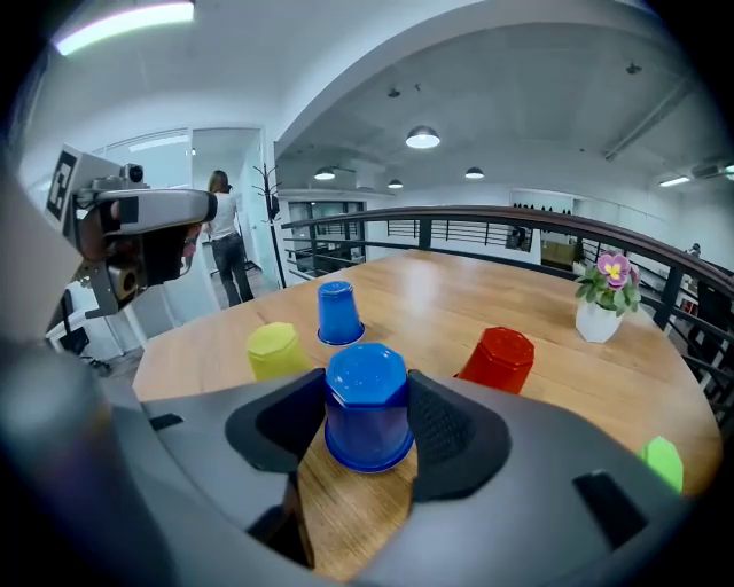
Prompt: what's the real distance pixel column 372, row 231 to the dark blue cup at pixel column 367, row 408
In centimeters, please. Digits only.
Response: 760.2

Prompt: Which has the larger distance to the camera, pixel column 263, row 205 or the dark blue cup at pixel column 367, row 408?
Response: pixel column 263, row 205

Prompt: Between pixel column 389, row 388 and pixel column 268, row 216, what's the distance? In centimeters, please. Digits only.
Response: 243.7

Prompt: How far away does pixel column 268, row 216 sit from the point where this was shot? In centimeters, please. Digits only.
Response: 193.9

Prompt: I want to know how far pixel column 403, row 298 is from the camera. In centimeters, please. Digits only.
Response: 36.7

